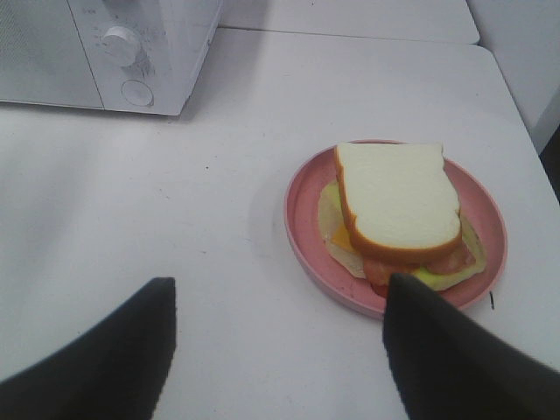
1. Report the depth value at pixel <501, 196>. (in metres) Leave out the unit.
0.482
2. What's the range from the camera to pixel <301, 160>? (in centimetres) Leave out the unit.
50.7
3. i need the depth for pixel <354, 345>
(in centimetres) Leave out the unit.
36.8
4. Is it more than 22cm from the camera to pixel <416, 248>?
Yes.
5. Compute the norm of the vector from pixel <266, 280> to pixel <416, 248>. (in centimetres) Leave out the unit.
13.6
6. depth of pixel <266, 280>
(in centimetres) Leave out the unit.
40.4
